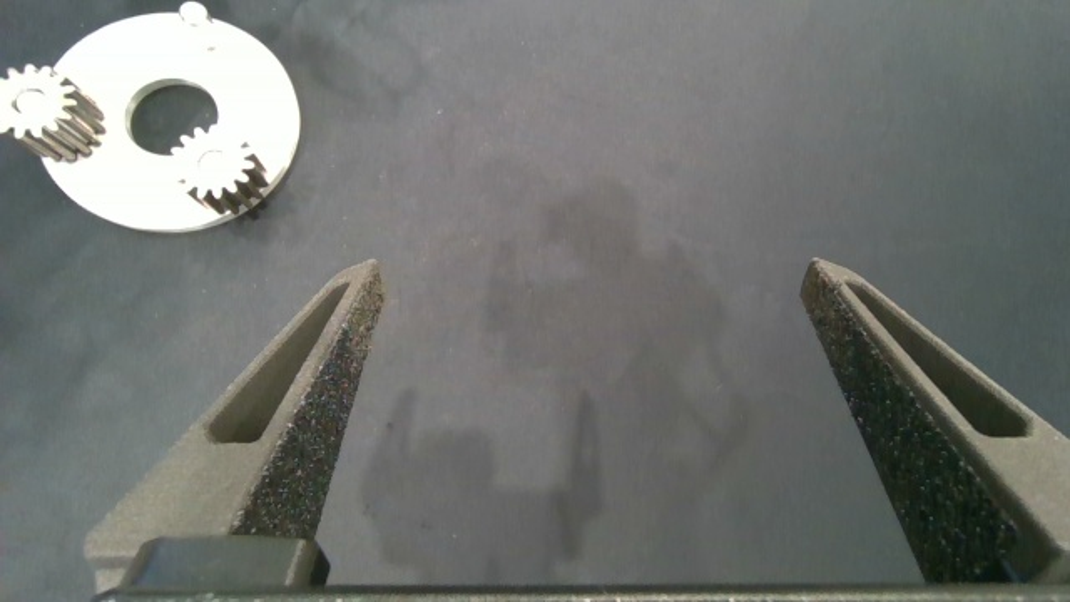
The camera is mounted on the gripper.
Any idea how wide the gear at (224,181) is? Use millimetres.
Maybe 41 mm.
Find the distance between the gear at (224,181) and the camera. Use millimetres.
Maybe 294 mm.
